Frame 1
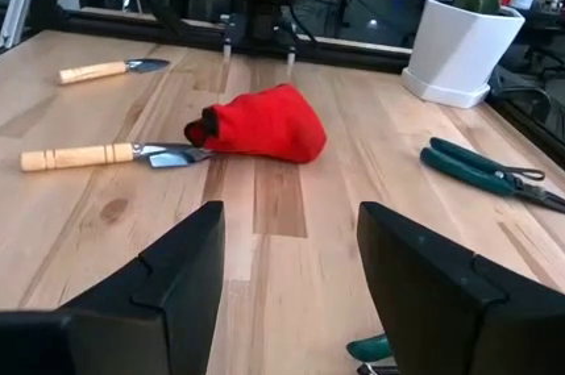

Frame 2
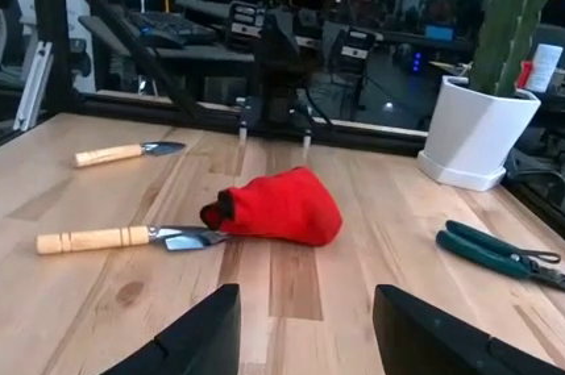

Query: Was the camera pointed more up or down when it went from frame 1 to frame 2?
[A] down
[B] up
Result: B
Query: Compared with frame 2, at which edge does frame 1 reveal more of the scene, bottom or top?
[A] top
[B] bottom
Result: B
